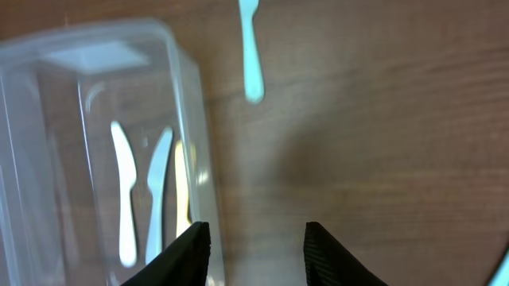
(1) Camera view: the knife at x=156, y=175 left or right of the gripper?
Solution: Left, that's it.
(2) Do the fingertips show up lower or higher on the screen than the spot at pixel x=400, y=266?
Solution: The fingertips are higher in the picture.
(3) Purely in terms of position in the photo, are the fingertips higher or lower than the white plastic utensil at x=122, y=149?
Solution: In the photo, the fingertips appear lower than the white plastic utensil at x=122, y=149.
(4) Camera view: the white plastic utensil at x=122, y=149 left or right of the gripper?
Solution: Left, that's it.
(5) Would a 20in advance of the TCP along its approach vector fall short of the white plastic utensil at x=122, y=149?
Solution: no
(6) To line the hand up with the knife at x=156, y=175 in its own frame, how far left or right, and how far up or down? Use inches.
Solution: Go 4.5in to the left and 3.6in down.
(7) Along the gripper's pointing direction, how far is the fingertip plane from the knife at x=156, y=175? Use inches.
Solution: Close to 7.4in.
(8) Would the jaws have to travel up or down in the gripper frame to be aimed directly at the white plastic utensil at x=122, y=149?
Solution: You'd move down.
